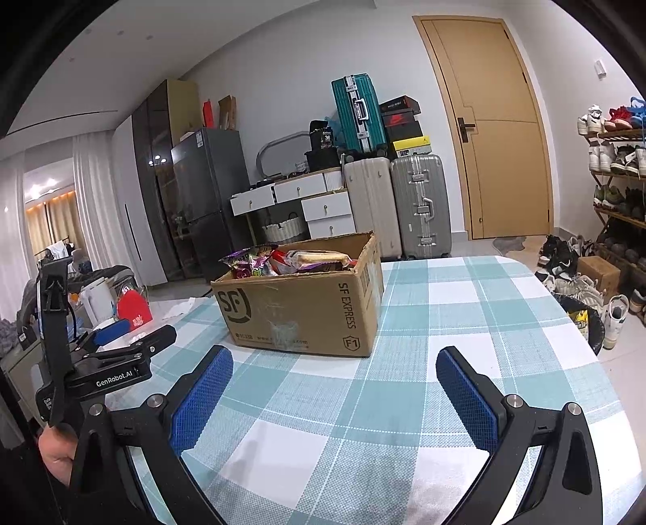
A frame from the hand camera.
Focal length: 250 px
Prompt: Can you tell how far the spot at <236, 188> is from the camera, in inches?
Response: 83.5

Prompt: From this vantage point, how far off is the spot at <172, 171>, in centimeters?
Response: 203.3

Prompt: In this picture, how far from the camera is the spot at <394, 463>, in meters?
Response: 0.142

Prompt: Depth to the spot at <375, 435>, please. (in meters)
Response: 0.170

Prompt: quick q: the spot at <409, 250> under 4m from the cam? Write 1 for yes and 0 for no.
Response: 1

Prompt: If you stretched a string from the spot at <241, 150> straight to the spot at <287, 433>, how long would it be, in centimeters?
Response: 264.6

